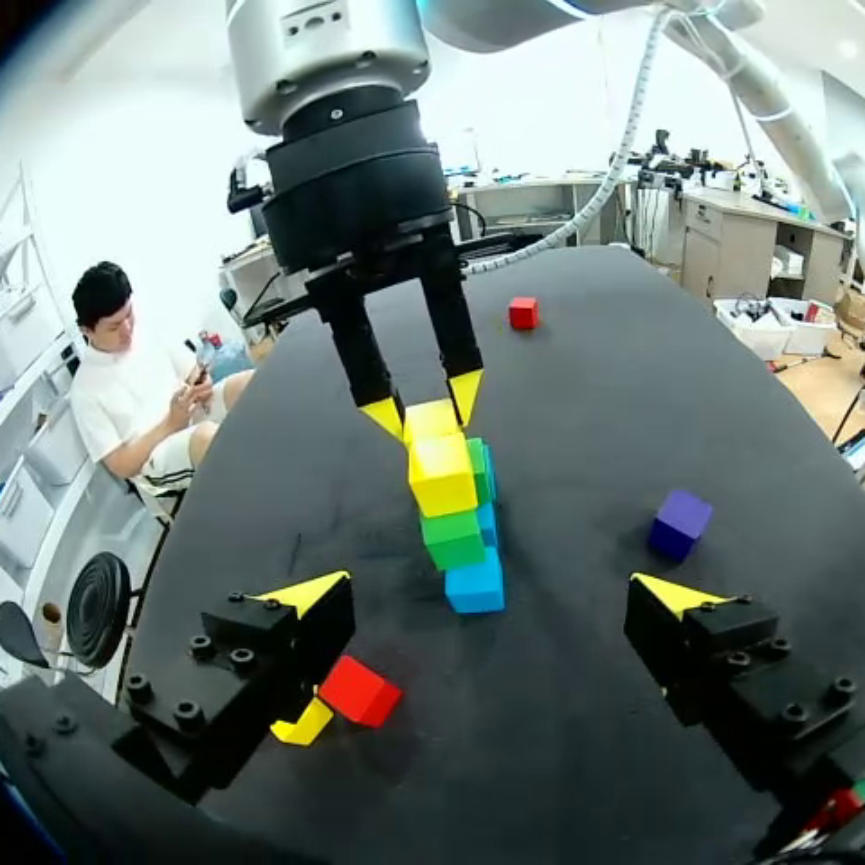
### Suppose the photo is turned upside down. Does the yellow cube at column 440, row 476 end up nearer the bottom than the red cube at column 364, row 698?
a: yes
b: no
a: yes

### If this photo were printed on thin paper and viewed through the back against a light, would the green cube at column 456, row 545 appear to the left or right of the purple cube at column 683, row 514?
a: left
b: right
b: right

### To find the red cube at column 364, row 698 in the image after spotting the purple cube at column 683, row 514, should I look left or right?
a: right
b: left
b: left

